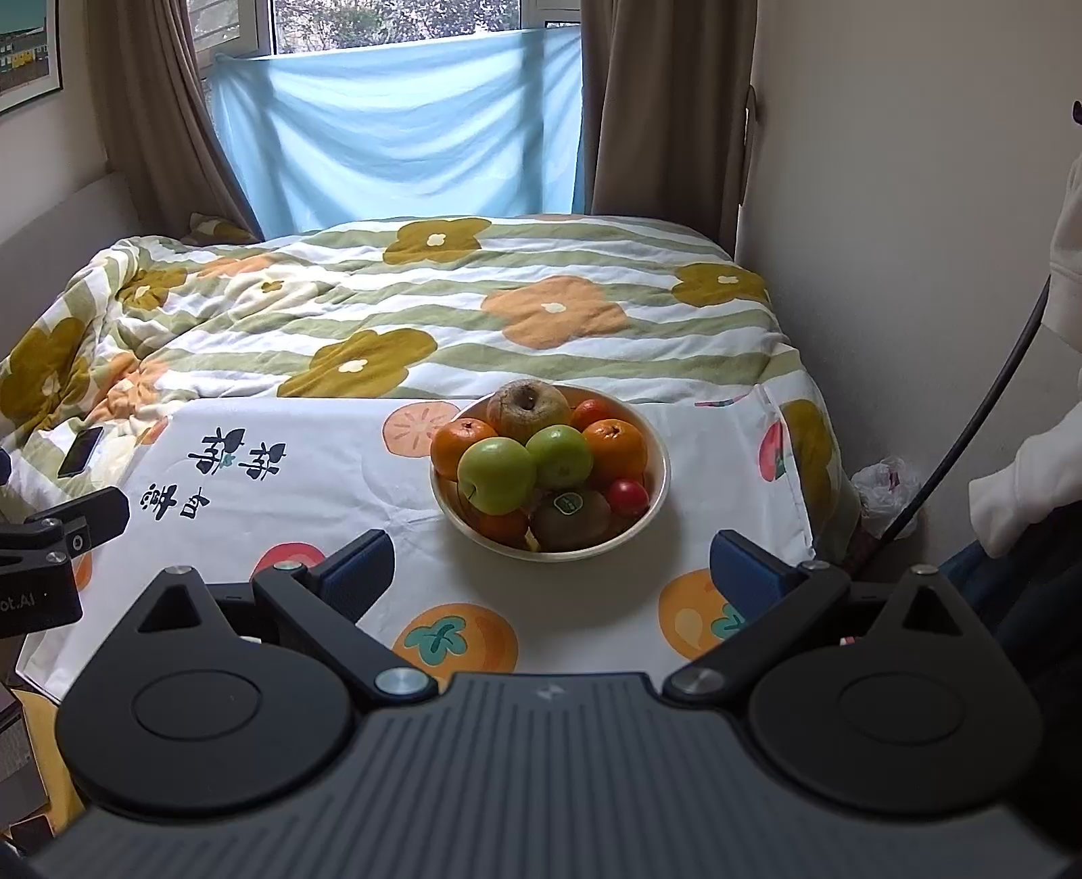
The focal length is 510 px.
est. distance the flowered quilt located at 430,310 to the small red fruit located at 625,495: 75 centimetres
the kiwi located at 569,520 width, estimated: 4 centimetres
the kiwi located at 569,520 or the flowered quilt farther away: The flowered quilt
the small red fruit located at 625,495 z distance from camera: 39 centimetres
the kiwi located at 569,520 len: 6 centimetres
